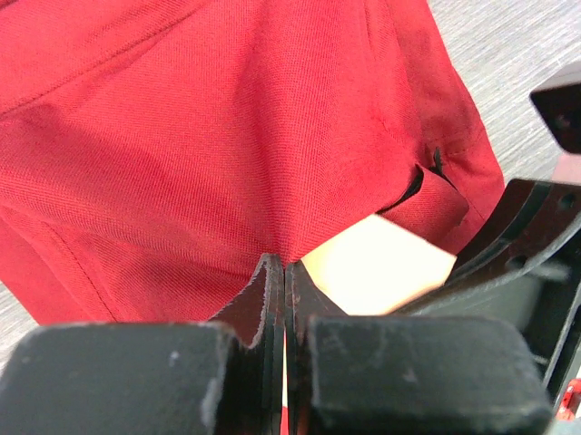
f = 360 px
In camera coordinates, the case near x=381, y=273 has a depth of 6.6 inches.
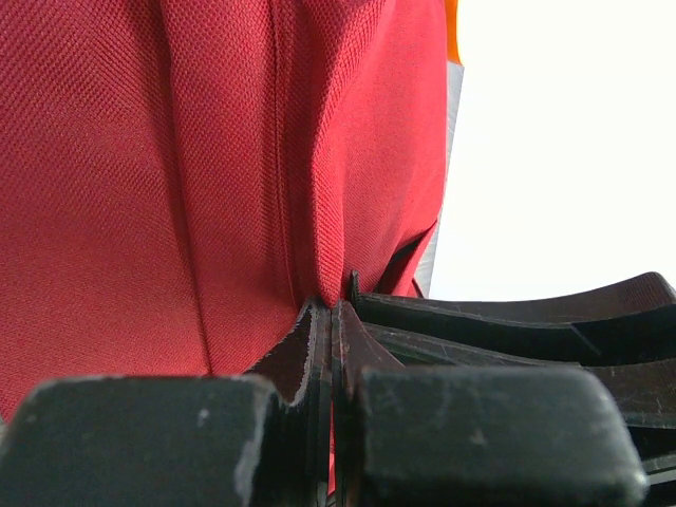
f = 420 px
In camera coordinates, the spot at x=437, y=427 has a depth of 1.2 inches.
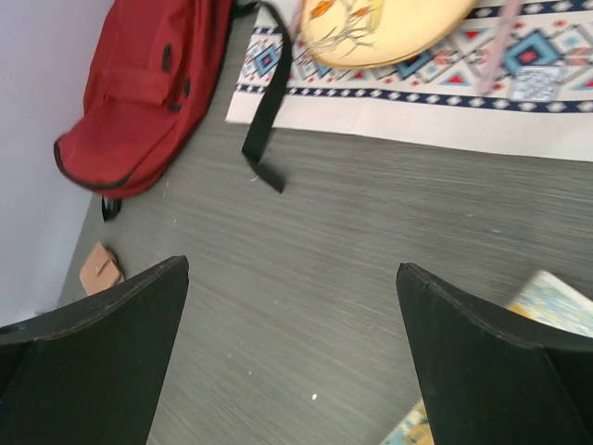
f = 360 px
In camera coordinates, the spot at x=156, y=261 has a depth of 20.1 inches.
